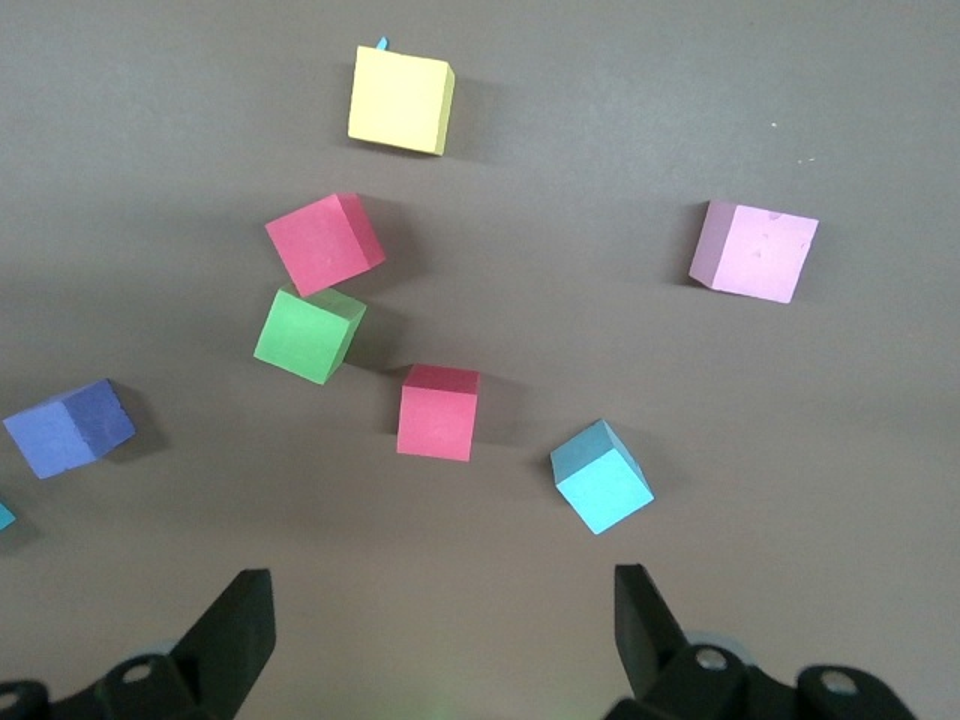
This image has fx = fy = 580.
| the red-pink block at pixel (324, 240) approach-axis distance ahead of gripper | 28 centimeters |
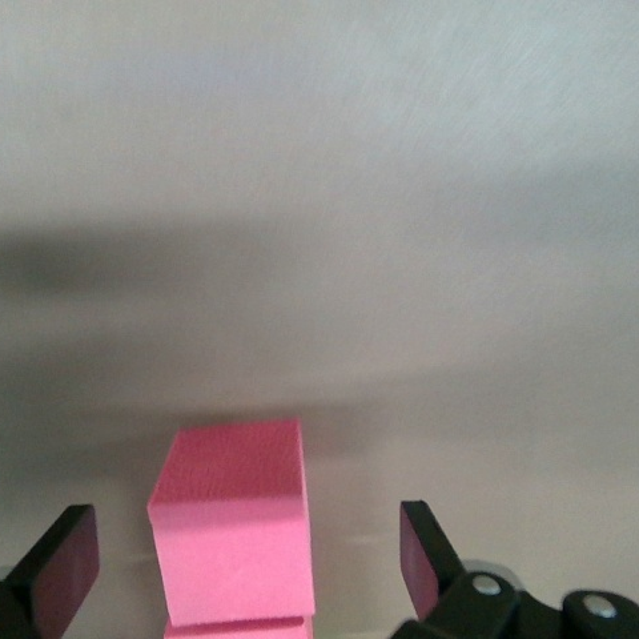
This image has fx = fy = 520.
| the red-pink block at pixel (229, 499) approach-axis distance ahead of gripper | 3 centimeters |
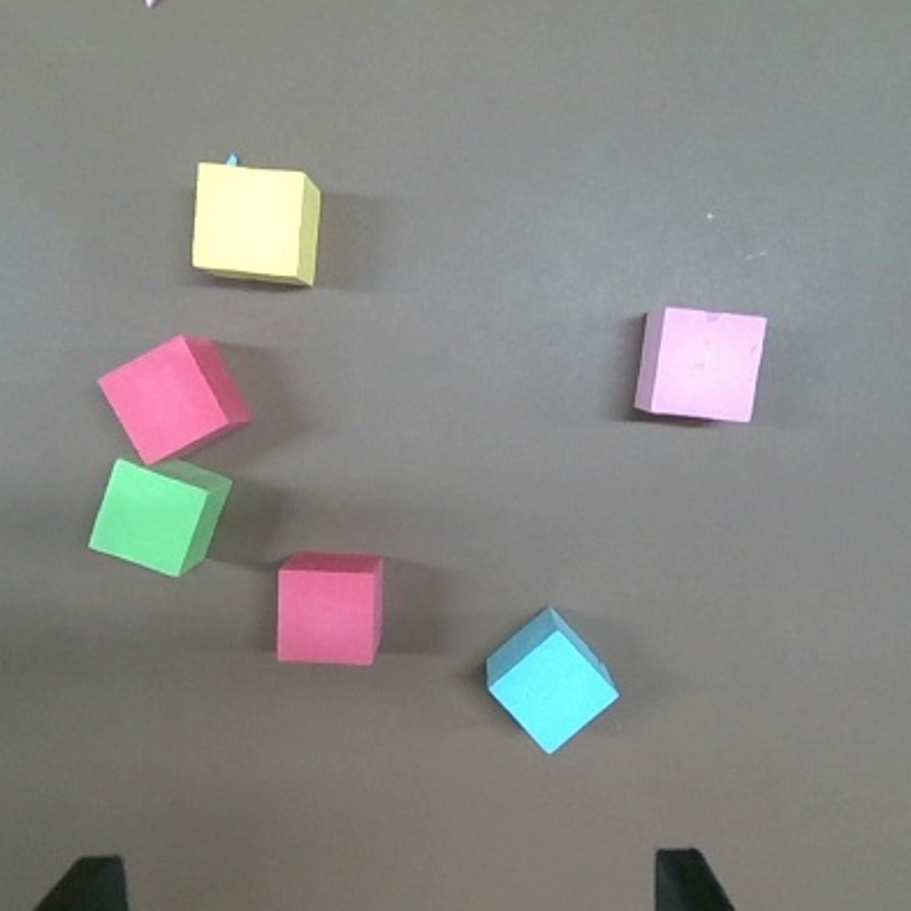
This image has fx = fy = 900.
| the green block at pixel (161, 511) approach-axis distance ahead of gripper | 39 centimeters |
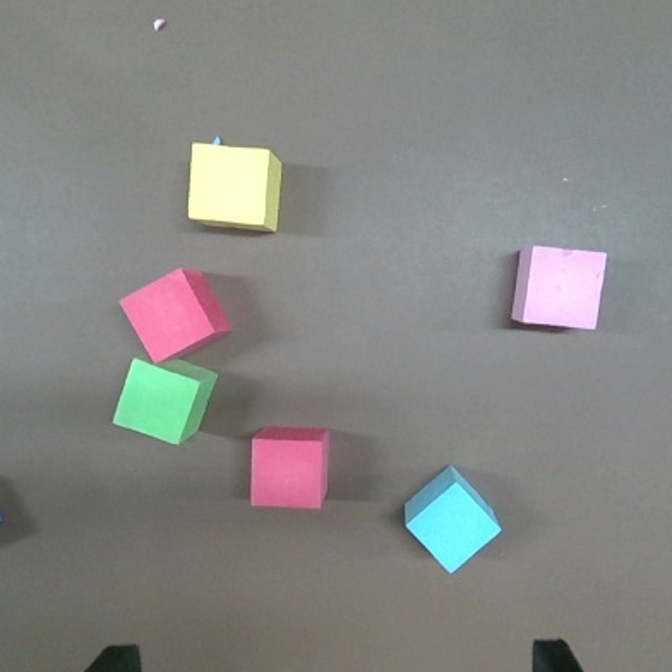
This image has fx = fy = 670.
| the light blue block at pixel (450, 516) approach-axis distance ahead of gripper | 39 centimeters |
